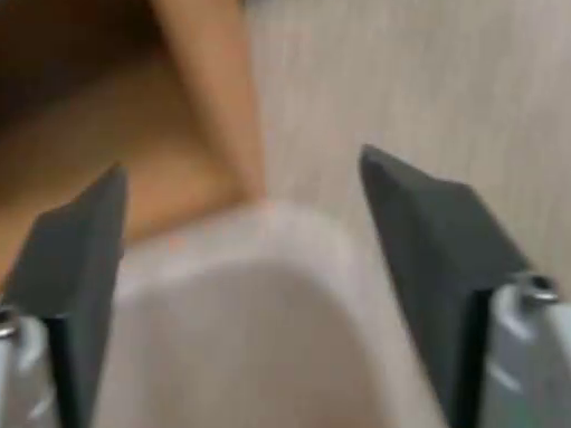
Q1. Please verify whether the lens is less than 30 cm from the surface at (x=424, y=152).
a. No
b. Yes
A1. a. No

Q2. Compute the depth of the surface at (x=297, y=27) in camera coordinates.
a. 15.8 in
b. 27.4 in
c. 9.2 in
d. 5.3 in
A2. b. 27.4 in

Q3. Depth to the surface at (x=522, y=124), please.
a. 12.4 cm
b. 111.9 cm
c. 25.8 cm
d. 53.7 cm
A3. d. 53.7 cm

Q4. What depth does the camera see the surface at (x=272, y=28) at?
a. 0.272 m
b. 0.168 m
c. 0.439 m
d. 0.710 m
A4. d. 0.710 m

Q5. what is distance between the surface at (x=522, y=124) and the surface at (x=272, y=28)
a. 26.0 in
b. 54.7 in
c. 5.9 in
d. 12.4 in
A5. d. 12.4 in

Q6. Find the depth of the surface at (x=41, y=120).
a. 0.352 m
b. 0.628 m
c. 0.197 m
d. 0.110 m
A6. b. 0.628 m

